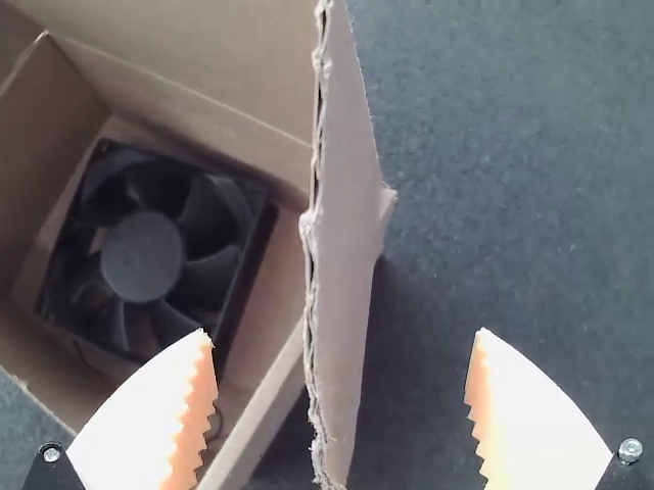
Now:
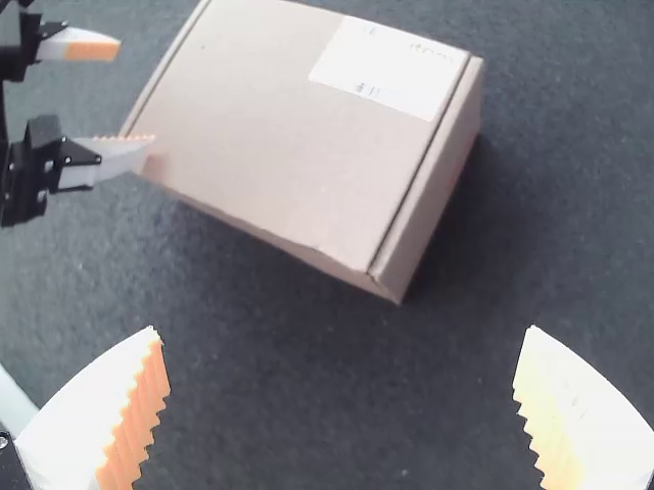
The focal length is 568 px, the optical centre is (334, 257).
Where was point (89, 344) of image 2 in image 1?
out of view
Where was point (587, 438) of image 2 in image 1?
on the gripper
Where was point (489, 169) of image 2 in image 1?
[381, 293]
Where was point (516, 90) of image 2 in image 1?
[427, 174]
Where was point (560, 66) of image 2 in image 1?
[493, 139]
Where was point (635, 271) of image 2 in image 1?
hidden
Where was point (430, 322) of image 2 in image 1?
out of view
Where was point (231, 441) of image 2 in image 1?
out of view
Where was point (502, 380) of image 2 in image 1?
out of view
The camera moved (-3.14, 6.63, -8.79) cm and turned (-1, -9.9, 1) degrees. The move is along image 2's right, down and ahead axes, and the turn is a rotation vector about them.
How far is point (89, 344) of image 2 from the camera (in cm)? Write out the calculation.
Match in image 1: out of view, so can't triangulate
Depth ≈ 37.6 cm
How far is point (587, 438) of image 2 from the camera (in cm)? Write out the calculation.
Match in image 1: it moves with the camera, so can't triangulate
Depth ≈ 10.0 cm
